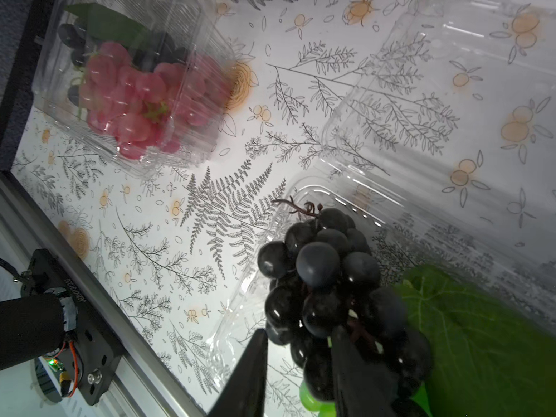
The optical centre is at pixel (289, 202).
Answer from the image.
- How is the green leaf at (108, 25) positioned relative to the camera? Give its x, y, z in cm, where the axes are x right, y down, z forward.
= (-15.5, -13.7, 19.8)
